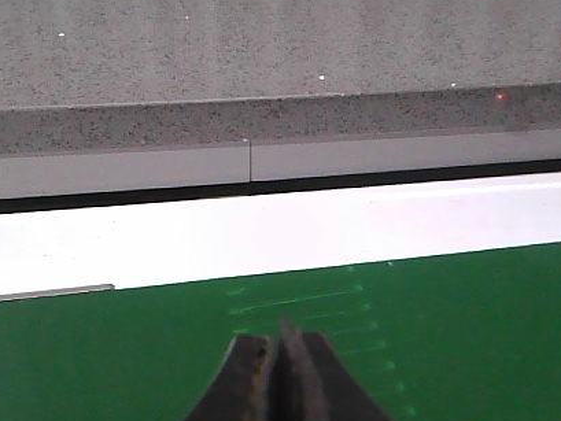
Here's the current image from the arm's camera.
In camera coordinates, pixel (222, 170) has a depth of 594 mm.
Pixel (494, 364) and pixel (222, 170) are 313 mm apart.
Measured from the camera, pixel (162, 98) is 543 mm away.
